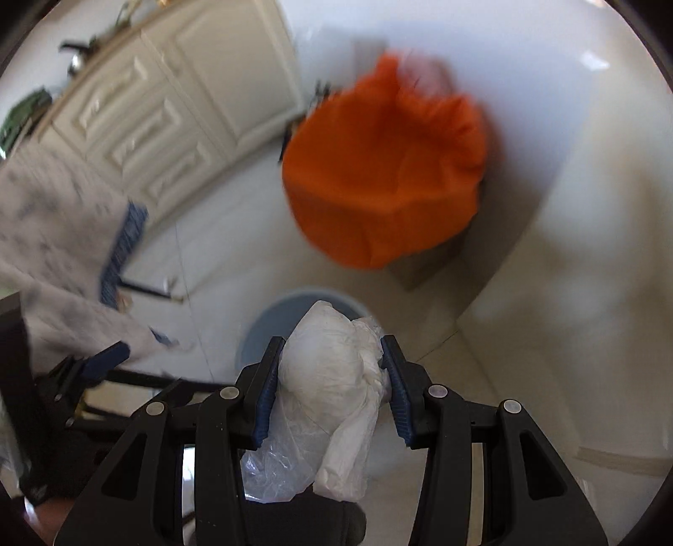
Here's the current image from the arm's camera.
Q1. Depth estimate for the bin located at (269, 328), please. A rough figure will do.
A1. 44 cm

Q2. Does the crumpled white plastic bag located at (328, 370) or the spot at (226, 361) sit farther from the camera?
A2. The spot at (226, 361)

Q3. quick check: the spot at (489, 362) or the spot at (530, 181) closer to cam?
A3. The spot at (530, 181)

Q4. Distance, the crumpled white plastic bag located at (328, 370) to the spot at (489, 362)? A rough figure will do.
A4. 54 cm

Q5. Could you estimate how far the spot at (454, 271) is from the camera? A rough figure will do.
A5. 64 cm

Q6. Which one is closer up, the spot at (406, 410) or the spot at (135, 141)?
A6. The spot at (406, 410)

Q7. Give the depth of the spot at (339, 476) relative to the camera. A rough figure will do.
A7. 7 cm

